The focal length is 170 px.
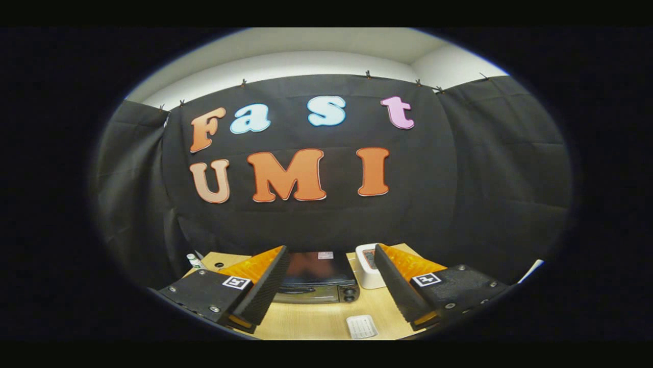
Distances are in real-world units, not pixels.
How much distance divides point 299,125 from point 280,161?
0.206 metres

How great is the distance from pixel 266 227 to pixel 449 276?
2.586 feet

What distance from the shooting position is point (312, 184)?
728 mm

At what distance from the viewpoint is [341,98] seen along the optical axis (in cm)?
68.7

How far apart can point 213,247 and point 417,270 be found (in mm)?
1033

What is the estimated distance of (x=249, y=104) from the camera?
0.652 metres

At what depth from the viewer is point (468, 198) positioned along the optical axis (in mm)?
734

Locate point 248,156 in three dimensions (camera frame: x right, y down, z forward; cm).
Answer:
(-37.8, -18.2, 68.9)

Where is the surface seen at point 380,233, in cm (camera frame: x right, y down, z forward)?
(25.3, 24.7, 79.6)

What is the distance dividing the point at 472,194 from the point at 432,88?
0.798 metres

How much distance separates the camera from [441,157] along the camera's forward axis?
777 millimetres

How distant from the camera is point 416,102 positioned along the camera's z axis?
722 millimetres

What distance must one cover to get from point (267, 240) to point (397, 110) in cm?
100.8

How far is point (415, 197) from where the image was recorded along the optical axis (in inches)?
31.08

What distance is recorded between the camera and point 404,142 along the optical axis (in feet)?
2.436

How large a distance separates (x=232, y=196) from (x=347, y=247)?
633mm

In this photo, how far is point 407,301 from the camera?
0.067 metres

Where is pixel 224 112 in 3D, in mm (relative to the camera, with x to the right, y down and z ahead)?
(-549, -463, 639)
